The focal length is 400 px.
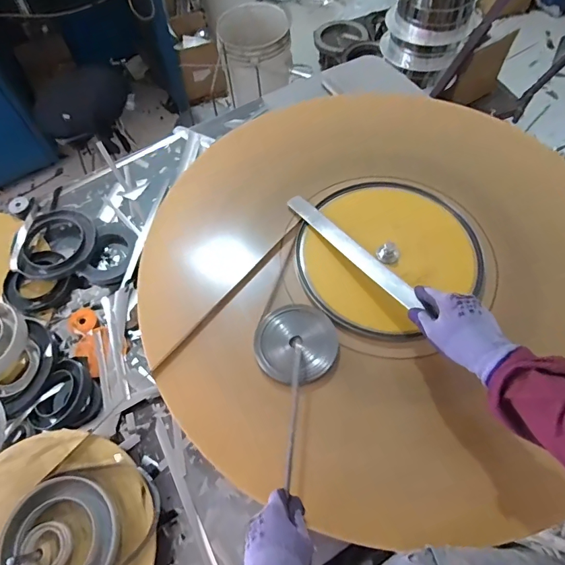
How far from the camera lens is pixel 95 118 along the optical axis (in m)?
1.339

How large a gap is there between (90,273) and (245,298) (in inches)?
12.35

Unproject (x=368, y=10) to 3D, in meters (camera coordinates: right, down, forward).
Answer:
(0.487, -1.552, 2.337)

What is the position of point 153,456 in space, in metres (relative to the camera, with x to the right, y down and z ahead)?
(-0.195, 0.263, 0.590)

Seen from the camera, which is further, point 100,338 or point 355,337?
point 100,338

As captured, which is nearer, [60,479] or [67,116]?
[60,479]

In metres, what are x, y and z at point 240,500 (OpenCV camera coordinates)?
(-0.061, 0.314, 0.562)

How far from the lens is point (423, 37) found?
1.410 meters

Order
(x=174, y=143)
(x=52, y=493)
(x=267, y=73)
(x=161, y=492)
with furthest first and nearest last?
(x=267, y=73) → (x=174, y=143) → (x=161, y=492) → (x=52, y=493)

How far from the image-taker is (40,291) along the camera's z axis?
739 mm

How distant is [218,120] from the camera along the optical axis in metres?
0.955

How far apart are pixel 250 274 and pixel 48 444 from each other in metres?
0.390

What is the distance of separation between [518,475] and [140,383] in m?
0.590

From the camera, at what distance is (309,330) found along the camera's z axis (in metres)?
0.604

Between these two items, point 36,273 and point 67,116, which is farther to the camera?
point 67,116

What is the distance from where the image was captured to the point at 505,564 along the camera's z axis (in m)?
0.410

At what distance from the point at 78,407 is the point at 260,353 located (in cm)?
30.2

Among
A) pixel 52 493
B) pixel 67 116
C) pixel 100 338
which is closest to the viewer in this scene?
pixel 52 493

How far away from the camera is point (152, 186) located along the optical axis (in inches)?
33.75

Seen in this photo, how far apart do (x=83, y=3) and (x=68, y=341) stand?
1.559 metres

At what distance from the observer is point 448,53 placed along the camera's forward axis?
145.3 centimetres

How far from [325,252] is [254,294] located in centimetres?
13.9

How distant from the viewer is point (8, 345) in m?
0.648
